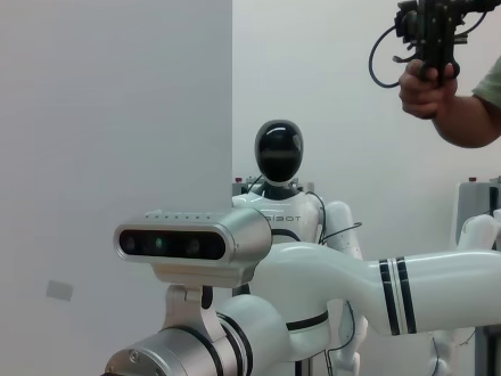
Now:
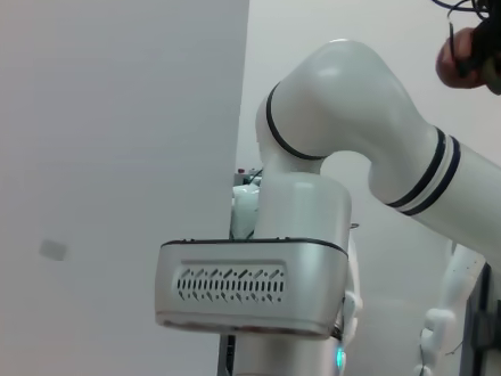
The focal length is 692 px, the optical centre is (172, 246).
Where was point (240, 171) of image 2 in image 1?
[237, 180]
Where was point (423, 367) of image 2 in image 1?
[437, 360]
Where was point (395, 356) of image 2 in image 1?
[408, 350]
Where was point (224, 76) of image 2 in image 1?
[212, 104]
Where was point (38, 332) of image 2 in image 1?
[49, 375]
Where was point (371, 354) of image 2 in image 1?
[384, 350]
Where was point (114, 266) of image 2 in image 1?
[119, 302]
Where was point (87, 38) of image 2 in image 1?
[72, 78]
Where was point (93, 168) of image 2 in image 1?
[90, 206]
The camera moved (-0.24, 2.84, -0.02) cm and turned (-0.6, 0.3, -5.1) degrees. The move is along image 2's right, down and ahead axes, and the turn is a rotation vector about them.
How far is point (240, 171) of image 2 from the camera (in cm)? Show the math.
Match in image 1: (237, 180)
Lens distortion: small
With the camera's turn undone = (237, 180) rotated by (0.6, -0.3, 5.1) degrees = (239, 179)
Shift in y = 179 − 171 = 8 px, too small to triangulate
Depth by eye ≈ 283.5 cm
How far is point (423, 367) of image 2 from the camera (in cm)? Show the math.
Match in image 1: (437, 360)
Lens distortion: small
With the camera's turn undone = (437, 360) rotated by (0.6, -0.3, 5.1) degrees = (422, 375)
Shift in y = 375 − 367 = 8 px, too small to triangulate
Depth by eye ≈ 244.7 cm
